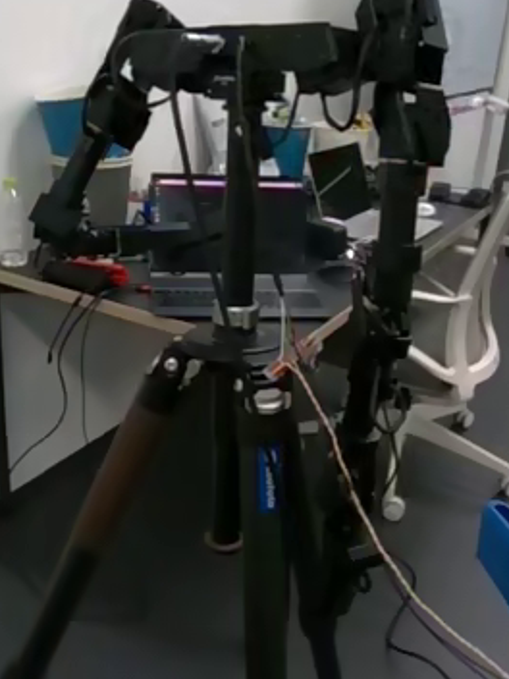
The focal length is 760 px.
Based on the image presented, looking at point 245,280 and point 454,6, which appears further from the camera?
point 454,6

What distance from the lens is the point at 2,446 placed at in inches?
74.70

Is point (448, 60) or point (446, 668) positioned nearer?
point (446, 668)

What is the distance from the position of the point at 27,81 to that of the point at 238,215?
4.125 ft

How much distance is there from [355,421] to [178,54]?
36.2 centimetres

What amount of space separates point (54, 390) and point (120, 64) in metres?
1.437

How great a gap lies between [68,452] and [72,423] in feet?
0.287

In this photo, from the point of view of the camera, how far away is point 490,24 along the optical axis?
4026mm

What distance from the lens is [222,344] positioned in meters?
0.708

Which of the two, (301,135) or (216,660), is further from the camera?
(301,135)

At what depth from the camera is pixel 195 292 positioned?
1.608 m

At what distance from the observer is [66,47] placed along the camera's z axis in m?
1.792

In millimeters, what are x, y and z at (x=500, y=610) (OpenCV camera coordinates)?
(574, 636, 1841)

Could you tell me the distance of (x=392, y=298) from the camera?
25.23 inches

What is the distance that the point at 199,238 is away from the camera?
102.4 cm

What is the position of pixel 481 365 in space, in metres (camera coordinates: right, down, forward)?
(0.626, 0.071, 2.167)

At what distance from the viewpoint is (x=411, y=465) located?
7.925 feet

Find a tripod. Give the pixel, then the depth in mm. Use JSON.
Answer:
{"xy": [241, 469], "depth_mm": 720}
